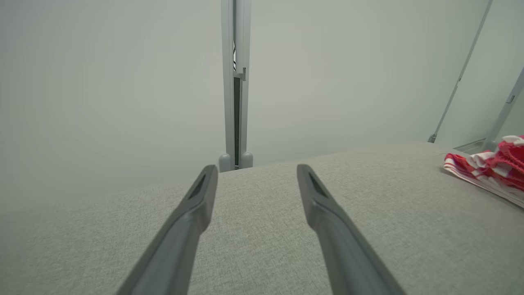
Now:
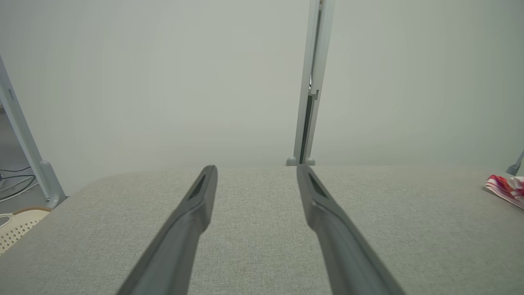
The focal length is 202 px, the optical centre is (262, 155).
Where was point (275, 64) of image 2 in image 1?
[183, 33]
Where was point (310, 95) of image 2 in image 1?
[236, 76]
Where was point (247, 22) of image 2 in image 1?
out of view
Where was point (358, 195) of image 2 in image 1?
hidden
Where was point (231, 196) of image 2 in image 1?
[95, 264]
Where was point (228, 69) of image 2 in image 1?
[110, 40]
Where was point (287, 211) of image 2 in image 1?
[203, 279]
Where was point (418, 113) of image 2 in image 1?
[352, 91]
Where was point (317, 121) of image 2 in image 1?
[248, 107]
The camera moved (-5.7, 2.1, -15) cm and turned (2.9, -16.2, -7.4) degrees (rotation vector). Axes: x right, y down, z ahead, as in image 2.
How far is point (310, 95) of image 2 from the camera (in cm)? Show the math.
In image 1: (236, 76)
Lens distortion: small
Corrected for the turn = (236, 76) rotated by (-2.9, 16.2, 7.4) degrees = (303, 88)
Disparity in x = 303 − 310 = -7 px, too small to triangulate
Depth ≈ 73.8 cm
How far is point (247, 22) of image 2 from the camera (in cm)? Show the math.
In image 1: out of view, so can't triangulate
Depth ≈ 61.8 cm
